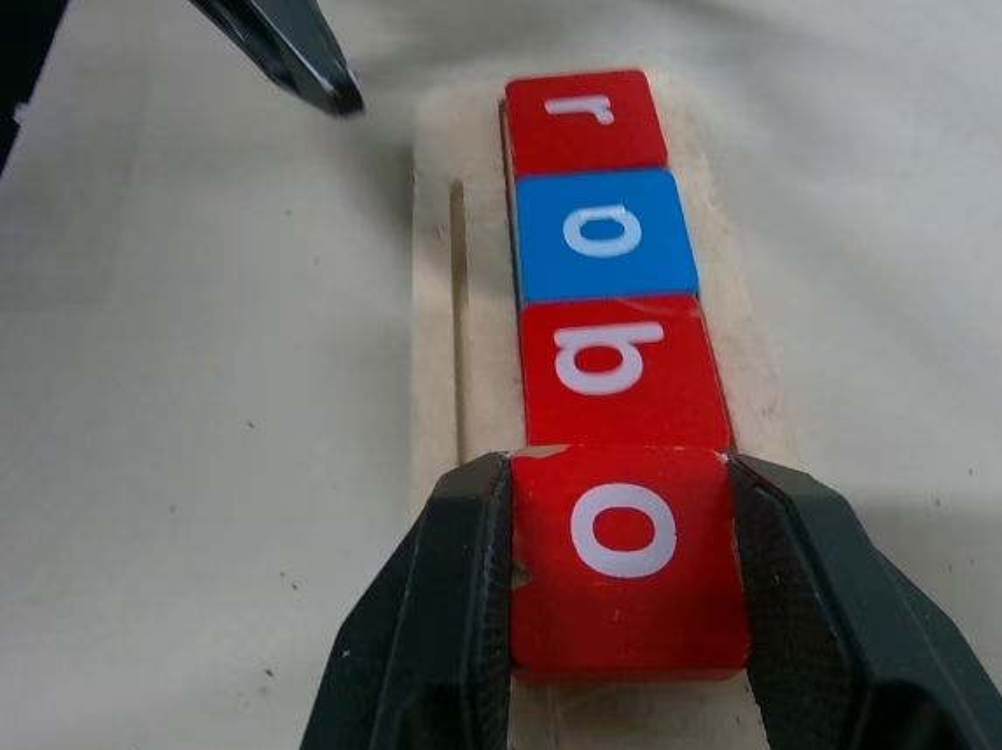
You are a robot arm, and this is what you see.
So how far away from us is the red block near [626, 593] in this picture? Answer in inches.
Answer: 3.3 inches
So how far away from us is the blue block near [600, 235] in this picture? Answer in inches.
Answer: 4.7 inches
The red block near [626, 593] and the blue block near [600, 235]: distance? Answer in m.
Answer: 0.064 metres
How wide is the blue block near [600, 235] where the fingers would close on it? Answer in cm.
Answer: 2.9 centimetres
